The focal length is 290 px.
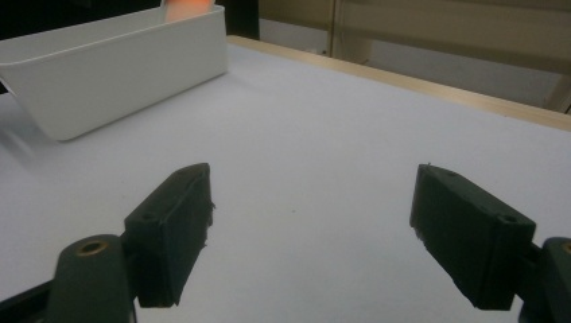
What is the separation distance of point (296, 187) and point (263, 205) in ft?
0.116

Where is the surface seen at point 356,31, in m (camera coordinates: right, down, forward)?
(0.405, -0.740, 1.663)

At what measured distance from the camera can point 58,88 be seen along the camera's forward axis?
0.970 feet

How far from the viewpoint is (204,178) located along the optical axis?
0.285 feet

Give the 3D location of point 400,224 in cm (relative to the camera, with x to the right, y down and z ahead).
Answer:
(9.0, 4.9, 22.9)

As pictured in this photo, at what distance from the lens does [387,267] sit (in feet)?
0.662

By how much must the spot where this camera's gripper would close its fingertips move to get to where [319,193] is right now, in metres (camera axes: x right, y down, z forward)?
(0.022, 0.021, 0.145)

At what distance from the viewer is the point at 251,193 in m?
0.260

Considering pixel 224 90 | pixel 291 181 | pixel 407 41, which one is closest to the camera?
pixel 291 181

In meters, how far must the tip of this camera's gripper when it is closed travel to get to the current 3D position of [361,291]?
0.117

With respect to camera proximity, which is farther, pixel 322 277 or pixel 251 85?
pixel 251 85

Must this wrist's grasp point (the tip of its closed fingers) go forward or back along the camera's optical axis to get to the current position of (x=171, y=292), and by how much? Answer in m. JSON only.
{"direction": "back", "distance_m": 0.045}

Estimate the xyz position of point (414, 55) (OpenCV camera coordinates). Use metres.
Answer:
(0.909, -0.745, 2.055)

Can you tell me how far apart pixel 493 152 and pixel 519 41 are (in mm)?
1341

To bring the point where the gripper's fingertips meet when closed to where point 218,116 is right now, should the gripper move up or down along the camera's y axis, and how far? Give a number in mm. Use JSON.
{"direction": "up", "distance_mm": 62}

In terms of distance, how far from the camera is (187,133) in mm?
335

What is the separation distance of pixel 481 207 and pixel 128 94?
37.9 cm

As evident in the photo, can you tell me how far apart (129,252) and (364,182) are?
22.7 cm

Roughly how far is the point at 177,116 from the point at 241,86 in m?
0.107

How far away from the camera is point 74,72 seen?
0.301m

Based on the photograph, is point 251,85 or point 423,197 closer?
point 423,197

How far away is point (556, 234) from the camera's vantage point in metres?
0.210

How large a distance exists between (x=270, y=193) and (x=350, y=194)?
71 millimetres

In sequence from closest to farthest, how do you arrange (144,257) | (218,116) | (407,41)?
(144,257)
(218,116)
(407,41)

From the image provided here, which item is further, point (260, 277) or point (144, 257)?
point (260, 277)

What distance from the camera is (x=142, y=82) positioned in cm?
35.8

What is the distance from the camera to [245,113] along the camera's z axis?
367 millimetres
